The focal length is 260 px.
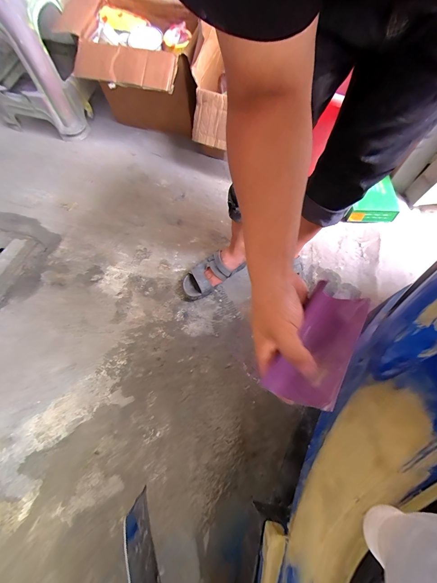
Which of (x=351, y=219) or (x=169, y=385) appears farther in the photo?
(x=351, y=219)

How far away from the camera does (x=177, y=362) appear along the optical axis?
2.519ft

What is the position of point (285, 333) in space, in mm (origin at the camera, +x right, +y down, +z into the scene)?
(67, 42, 260)

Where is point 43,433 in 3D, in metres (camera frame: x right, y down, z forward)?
(-0.469, 0.379, 0.691)

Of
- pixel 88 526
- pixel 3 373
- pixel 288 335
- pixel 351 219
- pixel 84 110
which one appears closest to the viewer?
pixel 288 335

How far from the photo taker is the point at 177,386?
0.738 meters

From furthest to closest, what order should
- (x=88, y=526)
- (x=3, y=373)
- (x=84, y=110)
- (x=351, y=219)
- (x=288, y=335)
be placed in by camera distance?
(x=84, y=110)
(x=351, y=219)
(x=3, y=373)
(x=88, y=526)
(x=288, y=335)

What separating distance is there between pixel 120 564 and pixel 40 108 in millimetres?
1519

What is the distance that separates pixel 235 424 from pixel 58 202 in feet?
3.589

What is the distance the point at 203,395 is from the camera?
0.730m

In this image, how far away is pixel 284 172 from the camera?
28.7cm

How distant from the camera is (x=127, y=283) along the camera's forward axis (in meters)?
0.883

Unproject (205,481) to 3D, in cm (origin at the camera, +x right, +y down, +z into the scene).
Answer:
(-3.2, 47.4, 64.5)

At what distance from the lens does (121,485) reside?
0.638 meters

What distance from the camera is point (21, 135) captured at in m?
1.272

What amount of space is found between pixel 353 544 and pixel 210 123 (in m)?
1.129

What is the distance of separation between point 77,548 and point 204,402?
0.419 meters

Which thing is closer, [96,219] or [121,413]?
[121,413]

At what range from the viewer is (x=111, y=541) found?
59.2cm

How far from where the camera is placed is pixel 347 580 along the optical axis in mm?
229

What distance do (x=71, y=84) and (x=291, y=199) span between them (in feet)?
4.434

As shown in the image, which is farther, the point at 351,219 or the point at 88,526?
the point at 351,219

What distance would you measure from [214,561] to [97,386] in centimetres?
50.1
